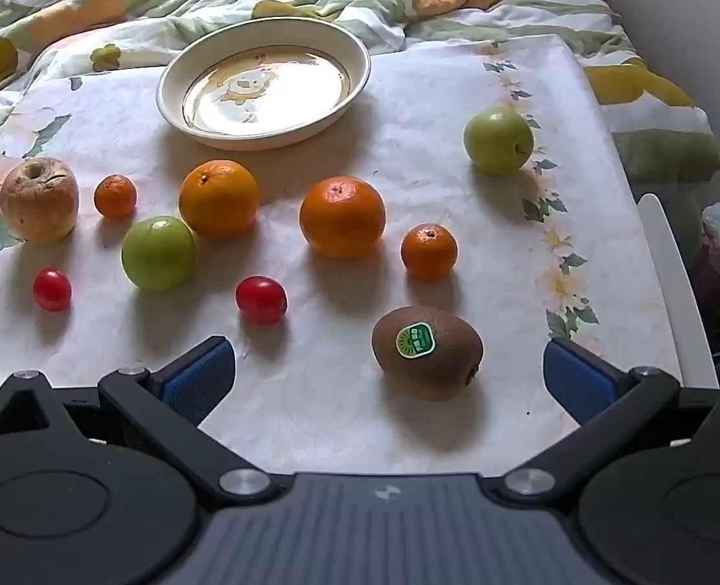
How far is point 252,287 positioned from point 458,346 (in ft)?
0.419

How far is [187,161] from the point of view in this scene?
0.383m

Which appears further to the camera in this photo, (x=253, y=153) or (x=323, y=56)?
(x=323, y=56)

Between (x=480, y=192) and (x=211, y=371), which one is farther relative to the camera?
(x=480, y=192)

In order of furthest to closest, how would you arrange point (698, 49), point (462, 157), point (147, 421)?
point (698, 49) > point (462, 157) > point (147, 421)

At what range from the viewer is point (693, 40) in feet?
2.442

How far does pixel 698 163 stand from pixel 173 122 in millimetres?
648

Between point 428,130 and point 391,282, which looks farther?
point 428,130

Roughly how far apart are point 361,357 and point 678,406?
0.743ft

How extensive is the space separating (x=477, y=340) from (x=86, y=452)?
9.03 inches

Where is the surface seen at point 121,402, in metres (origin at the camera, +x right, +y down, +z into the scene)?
(-0.043, 0.021, 0.079)

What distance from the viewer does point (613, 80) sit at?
22.81 inches

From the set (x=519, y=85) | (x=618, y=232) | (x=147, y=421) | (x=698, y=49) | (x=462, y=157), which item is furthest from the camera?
(x=698, y=49)

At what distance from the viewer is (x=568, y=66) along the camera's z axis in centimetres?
43.0

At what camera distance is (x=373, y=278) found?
0.323 metres

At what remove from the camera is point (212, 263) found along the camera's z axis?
33.0 centimetres

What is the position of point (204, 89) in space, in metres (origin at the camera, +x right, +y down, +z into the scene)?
(-0.154, -0.192, 0.424)

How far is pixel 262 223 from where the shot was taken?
0.348 meters

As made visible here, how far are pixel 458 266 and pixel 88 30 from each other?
3.195 ft

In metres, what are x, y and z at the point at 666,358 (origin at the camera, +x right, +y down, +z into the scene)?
(0.199, 0.050, 0.271)

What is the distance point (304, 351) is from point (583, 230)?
0.723 ft

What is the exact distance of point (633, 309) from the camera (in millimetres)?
295

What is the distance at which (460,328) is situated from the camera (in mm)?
263
